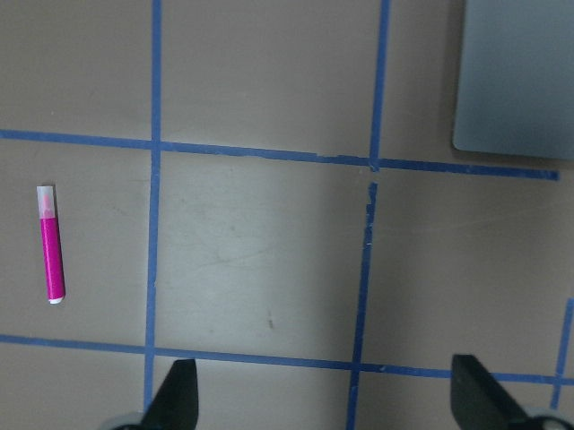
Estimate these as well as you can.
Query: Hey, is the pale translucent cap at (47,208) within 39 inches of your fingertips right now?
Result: Yep.
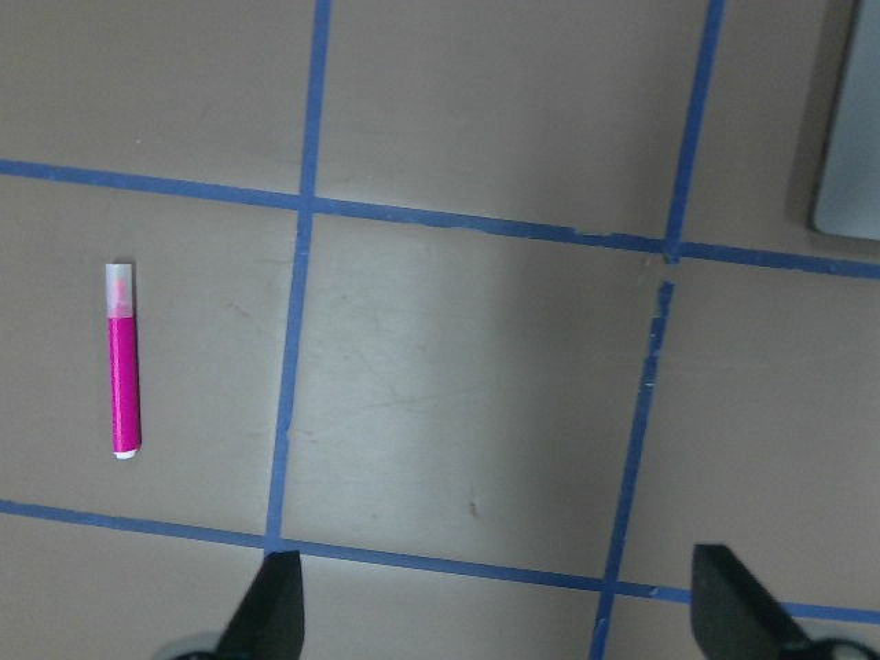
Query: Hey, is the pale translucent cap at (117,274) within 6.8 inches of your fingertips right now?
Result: Nope.
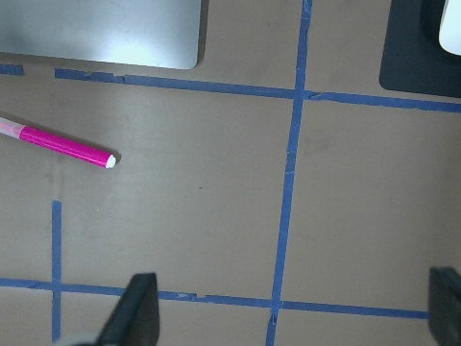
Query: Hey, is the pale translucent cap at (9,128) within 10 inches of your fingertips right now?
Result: Nope.
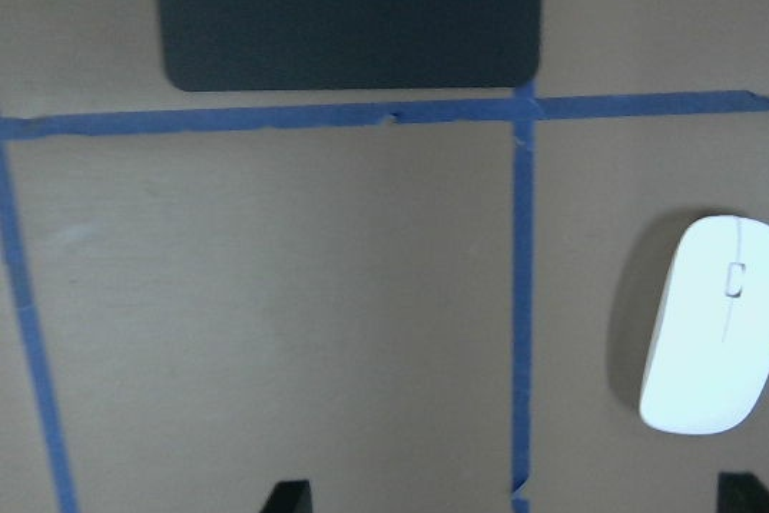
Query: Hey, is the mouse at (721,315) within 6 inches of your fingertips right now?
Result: Nope.
